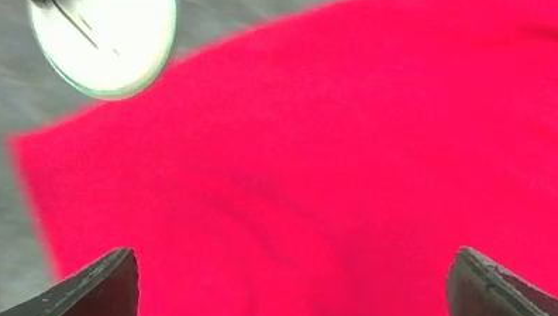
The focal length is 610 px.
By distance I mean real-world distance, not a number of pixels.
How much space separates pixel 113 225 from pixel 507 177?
25.0 centimetres

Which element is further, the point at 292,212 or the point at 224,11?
the point at 224,11

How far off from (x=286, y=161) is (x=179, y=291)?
110 mm

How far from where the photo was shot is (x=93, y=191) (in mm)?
410

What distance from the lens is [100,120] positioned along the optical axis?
1.477 feet

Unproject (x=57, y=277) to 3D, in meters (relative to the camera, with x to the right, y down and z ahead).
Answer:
(-0.135, 0.073, 0.371)

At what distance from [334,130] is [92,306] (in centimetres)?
31.5

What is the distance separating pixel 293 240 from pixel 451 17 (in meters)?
0.22

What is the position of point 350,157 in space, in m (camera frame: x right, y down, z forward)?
(0.047, 0.000, 0.400)

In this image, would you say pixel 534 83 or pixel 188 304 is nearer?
pixel 188 304

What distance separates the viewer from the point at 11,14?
0.55 meters

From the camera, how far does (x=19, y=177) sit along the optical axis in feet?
1.40

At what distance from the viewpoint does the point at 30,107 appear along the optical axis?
47.0cm

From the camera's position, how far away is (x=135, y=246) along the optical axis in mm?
378

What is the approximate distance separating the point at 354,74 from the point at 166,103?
0.14 m

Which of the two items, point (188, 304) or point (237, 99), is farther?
point (237, 99)

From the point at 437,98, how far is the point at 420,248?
122mm

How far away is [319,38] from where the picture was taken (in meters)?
0.48

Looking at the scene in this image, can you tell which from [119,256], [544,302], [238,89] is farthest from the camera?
[238,89]

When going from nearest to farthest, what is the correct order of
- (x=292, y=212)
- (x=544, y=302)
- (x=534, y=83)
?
(x=544, y=302)
(x=292, y=212)
(x=534, y=83)

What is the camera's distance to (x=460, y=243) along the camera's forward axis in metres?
0.35

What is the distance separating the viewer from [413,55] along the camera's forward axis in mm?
450

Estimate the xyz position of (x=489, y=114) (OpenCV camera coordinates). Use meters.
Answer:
(0.142, -0.029, 0.407)
